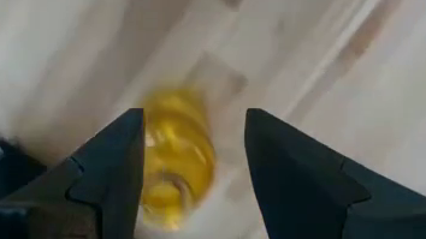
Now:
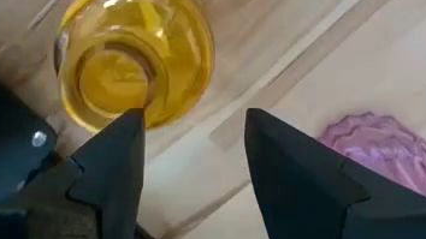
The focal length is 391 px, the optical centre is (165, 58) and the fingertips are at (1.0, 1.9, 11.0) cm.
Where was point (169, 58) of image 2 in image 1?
[190, 165]
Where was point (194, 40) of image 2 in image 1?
[203, 151]
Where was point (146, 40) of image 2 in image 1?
[174, 168]
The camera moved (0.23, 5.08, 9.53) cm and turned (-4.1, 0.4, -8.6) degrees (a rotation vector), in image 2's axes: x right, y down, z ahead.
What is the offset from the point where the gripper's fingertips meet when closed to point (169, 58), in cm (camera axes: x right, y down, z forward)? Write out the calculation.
In image 1: (190, 165)
Lens distortion: small
With the camera's turn undone = (190, 165) rotated by (4.1, -0.4, 8.6) degrees = (173, 138)
Parallax in y = 138 - 58 = 80 px
Pixels from centre = 138 - 58 = 80 px
Depth = (focal length · move down - pixels from centre · move ahead) / parallax = (391 · 5.08 - 80 · 9.53) / 80 = (1986.28 - 762.4) / 80 = 1223.88 / 80 = 15.3 cm
Right of the camera = (x - centre x) · depth / focal length = (169 - 165) · 15.3 / 391 = 0.2 cm
Down from the camera = (y - centre y) · depth / focal length = (58 - 58) · 15.3 / 391 = 0.0 cm
Offset = (right, down, depth) - fingertips = (0.2, 0.0, 15.3) - (1.0, 1.9, 11.0) = (-0.8, -1.9, 4.3) cm
Between the fingers? no
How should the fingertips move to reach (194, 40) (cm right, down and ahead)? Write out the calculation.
In image 1: (203, 151)
Lens distortion: small
With the camera's turn undone = (203, 151) rotated by (4.1, -0.4, 8.6) degrees = (188, 126)
Parallax in y = 126 - 40 = 86 px
Pixels from centre = 126 - 58 = 68 px
Depth = (focal length · move down - pixels from centre · move ahead) / parallax = (391 · 5.08 - 68 · 9.53) / 86 = (1986.28 - 648.04) / 86 = 1338.24 / 86 = 15.6 cm
Right of the camera = (x - centre x) · depth / focal length = (194 - 165) · 15.6 / 391 = 1.2 cm
Down from the camera = (y - centre y) · depth / focal length = (40 - 58) · 15.6 / 391 = -0.7 cm
Offset = (right, down, depth) - fingertips = (1.2, -0.7, 15.6) - (1.0, 1.9, 11.0) = (0.2, -2.6, 4.6) cm
Between the fingers? no
